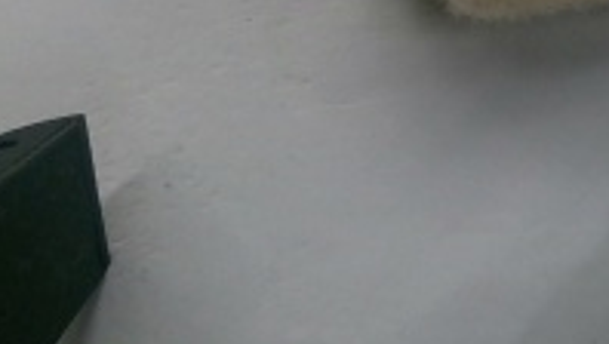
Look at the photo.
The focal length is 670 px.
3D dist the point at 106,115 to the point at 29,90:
0.5 in
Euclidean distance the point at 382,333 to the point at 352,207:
0.8 in
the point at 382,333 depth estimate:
3.7 in
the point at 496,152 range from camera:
4.0 in
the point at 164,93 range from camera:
4.4 in
